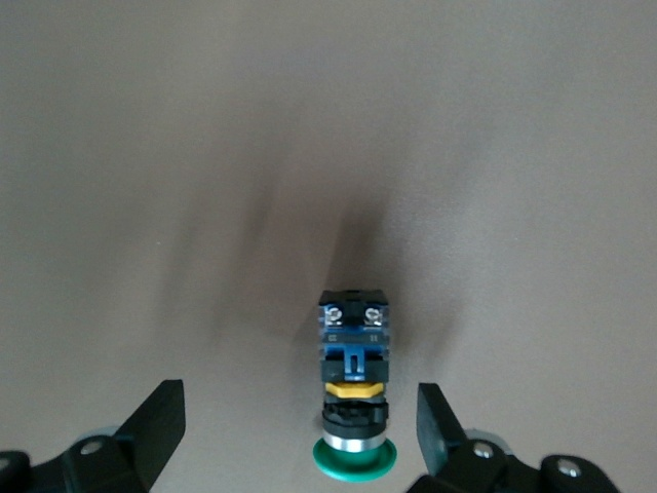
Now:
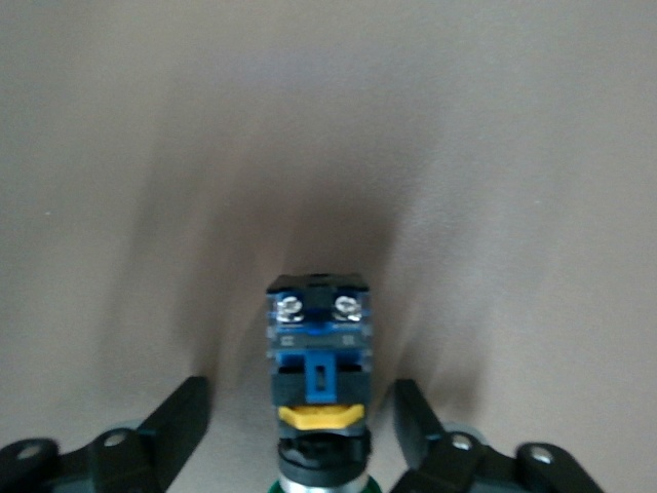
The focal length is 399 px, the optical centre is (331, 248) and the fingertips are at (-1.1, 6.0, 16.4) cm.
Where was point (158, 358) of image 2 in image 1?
[228, 334]
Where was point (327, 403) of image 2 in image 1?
[358, 381]
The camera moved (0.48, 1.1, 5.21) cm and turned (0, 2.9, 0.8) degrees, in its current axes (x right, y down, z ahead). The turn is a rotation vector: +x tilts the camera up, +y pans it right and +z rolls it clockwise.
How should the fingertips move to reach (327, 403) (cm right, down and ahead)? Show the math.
Same point in image 1: (358, 381)
Lens distortion: small
Corrected for the turn = (358, 381) rotated by (0, -2.9, -0.8) degrees = (340, 380)
Disparity in y = 380 − 403 = -23 px
Pixels from centre = 380 − 248 = 132 px
Depth = (focal length × move down − pixels from centre × move ahead) / disparity = (399 × 1.1 − 132 × 5.21) / (-23) = (438.9 − 687.72) / (-23) = -248.82 / (-23) = 10.8 cm
Right of the camera = (x − centre x) × depth / focal length = (327 − 331) × 10.8 / 399 = -0.1 cm
Down from the camera = (y − centre y) × depth / focal length = (403 − 248) × 10.8 / 399 = 4.2 cm
From the fingertips = (right, down, depth) − fingertips = (-0.1, 4.2, 10.8) − (-1.1, 6.0, 16.4) = (1.0, -1.8, -5.6) cm
Would closing now pinch that exact spot? no
